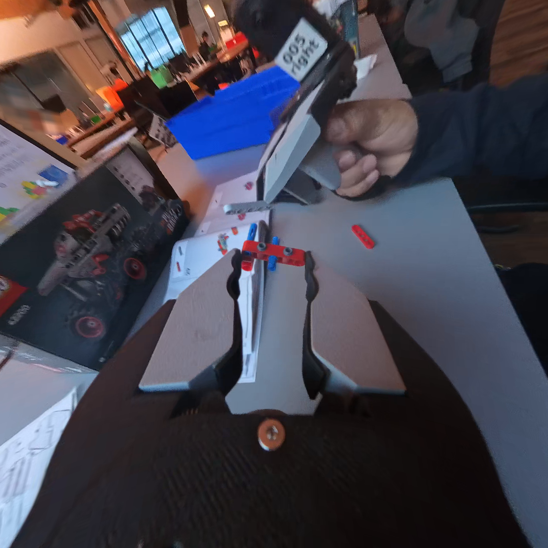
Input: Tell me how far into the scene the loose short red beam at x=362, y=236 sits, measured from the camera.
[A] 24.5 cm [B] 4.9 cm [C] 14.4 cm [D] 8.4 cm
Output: [A] 24.5 cm
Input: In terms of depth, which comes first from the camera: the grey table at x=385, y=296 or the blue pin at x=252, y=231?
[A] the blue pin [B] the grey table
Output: [A] the blue pin
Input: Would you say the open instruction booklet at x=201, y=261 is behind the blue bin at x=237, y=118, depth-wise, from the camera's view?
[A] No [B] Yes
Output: [A] No
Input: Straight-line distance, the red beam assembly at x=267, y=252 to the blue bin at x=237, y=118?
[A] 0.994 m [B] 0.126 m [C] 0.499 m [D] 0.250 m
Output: [C] 0.499 m
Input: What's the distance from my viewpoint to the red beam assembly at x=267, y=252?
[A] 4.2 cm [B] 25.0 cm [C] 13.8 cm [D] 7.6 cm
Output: [C] 13.8 cm
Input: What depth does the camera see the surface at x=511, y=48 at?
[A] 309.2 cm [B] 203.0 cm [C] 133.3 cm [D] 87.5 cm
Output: [B] 203.0 cm
